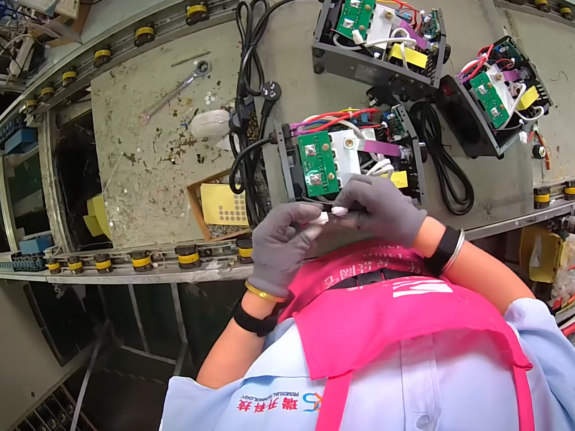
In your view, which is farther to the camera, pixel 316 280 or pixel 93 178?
pixel 93 178

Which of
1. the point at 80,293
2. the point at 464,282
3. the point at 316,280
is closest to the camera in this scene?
the point at 464,282

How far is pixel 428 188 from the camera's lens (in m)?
0.483

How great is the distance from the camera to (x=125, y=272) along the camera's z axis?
2.026 feet

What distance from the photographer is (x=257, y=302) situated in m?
0.341

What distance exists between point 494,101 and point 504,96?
0.052m

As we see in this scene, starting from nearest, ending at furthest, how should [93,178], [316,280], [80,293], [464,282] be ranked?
[464,282] → [316,280] → [93,178] → [80,293]

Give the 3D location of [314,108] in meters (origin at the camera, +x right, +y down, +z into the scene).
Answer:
(0.049, -0.197, 0.490)

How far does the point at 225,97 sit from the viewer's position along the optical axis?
58.0cm

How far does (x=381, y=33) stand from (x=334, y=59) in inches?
4.08

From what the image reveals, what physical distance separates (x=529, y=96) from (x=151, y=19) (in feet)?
2.762

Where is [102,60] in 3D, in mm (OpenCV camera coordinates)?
(-483, -392, 526)

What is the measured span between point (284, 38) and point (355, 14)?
0.527ft

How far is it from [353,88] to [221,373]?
536mm

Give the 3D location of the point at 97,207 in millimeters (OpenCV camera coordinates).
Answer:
(-662, -19, 814)

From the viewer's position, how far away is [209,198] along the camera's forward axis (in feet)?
1.930

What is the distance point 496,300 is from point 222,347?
36.4cm

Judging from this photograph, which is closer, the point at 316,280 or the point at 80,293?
the point at 316,280

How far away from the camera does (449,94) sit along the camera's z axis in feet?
1.252

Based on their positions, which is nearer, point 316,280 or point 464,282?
point 464,282

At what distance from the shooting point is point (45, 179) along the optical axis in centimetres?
69.4

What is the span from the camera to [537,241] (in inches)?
23.03

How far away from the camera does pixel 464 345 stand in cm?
18.7
